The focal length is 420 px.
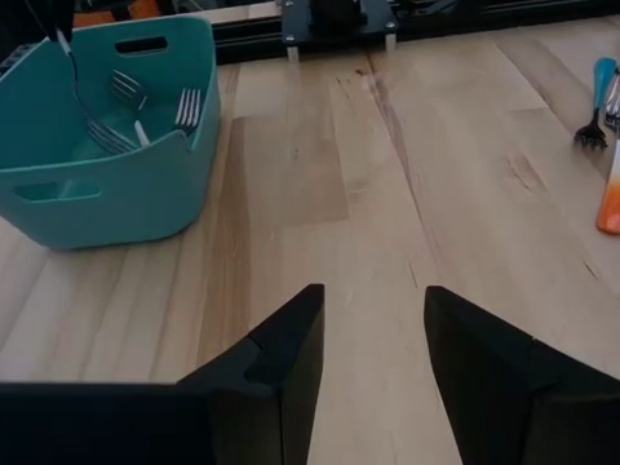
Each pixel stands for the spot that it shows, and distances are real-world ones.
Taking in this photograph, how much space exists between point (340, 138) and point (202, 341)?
7.85 inches

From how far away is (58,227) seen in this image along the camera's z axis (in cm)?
26.6

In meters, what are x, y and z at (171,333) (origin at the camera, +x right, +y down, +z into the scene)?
(-0.078, 0.057, 0.241)

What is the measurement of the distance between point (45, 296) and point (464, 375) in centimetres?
27.6

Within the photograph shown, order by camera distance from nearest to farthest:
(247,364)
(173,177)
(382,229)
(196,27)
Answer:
(247,364)
(173,177)
(382,229)
(196,27)

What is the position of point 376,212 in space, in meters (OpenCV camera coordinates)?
(0.046, -0.014, 0.285)

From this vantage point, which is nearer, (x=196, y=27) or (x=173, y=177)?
(x=173, y=177)

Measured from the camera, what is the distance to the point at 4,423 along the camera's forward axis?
3.6cm

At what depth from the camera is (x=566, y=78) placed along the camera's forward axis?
37.1cm

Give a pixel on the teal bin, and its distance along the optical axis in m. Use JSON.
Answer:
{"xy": [97, 168], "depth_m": 0.225}

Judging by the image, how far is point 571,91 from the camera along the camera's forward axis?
35.5 centimetres

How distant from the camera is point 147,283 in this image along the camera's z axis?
10.60 inches

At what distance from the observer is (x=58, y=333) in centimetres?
25.3

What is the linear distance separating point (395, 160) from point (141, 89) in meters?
0.242

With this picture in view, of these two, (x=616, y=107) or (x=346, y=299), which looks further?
(x=616, y=107)

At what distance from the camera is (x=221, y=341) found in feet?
0.763

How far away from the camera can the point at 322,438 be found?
0.190 m

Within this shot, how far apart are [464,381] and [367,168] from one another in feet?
0.828
